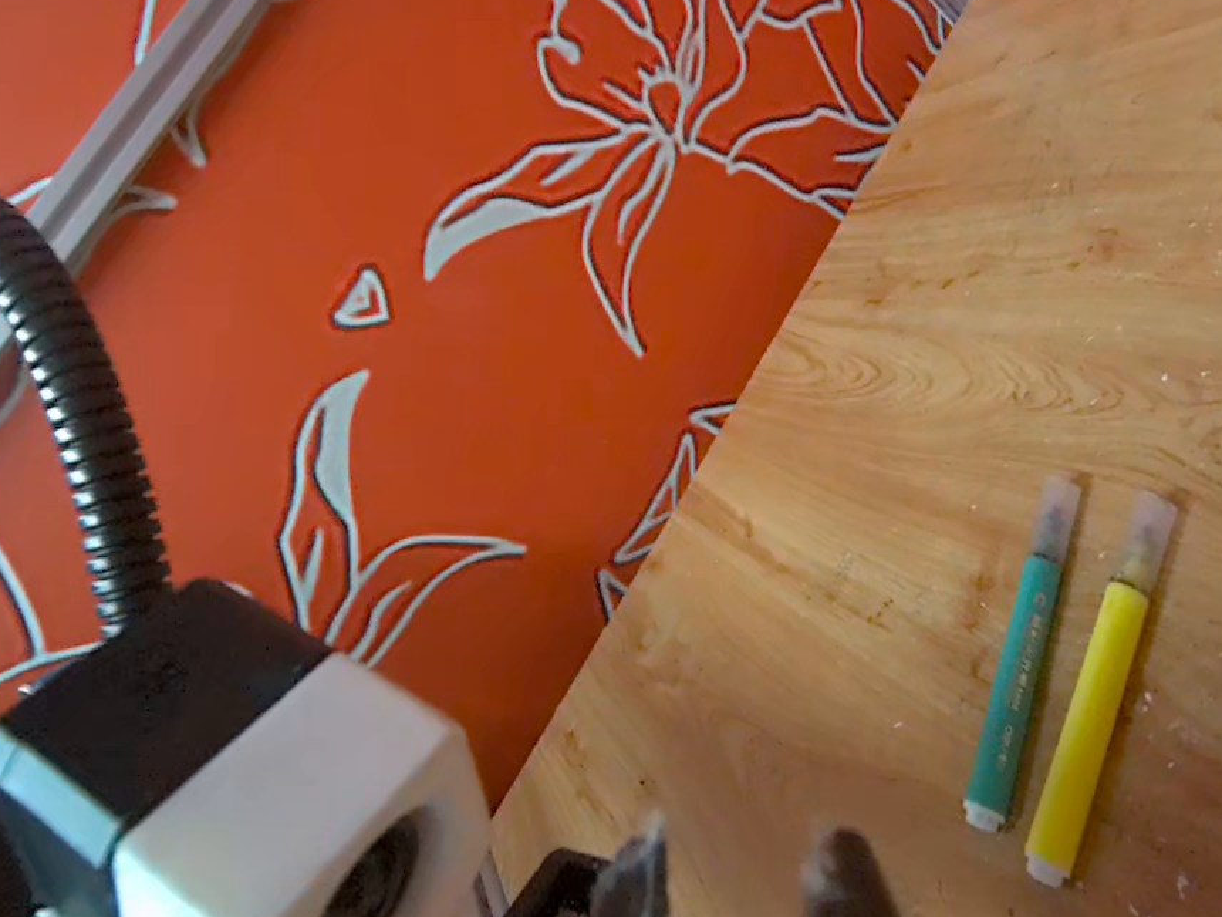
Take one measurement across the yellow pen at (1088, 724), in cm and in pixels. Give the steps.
True size ≈ 13.4 cm
Edges: (1042, 882), (1155, 496)
Apparent size = sqrt((1155 - 1042)^2 + (882 - 496)^2) = 402 px
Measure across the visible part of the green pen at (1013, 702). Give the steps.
True size ≈ 13.6 cm
Edges: (983, 829), (1068, 478)
Apparent size = sqrt((1068 - 983)^2 + (829 - 478)^2) = 361 px
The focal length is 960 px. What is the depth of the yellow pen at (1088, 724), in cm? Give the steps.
Depth = focal length * true size / apparent size = 960 * 13.4 / 402 = 32.0 cm
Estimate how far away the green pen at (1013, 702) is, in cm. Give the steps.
Depth = focal length * true size / apparent size = 960 * 13.6 / 361 = 36.2 cm
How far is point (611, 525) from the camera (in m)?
0.737
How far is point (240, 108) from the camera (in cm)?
61.5
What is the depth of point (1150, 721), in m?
0.328
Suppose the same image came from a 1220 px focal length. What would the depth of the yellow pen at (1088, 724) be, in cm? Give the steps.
Depth = focal length * true size / apparent size = 1220 * 13.4 / 402 = 40.7 cm
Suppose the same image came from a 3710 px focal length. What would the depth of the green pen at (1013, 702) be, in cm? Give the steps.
Depth = focal length * true size / apparent size = 3710 * 13.6 / 361 = 139.8 cm
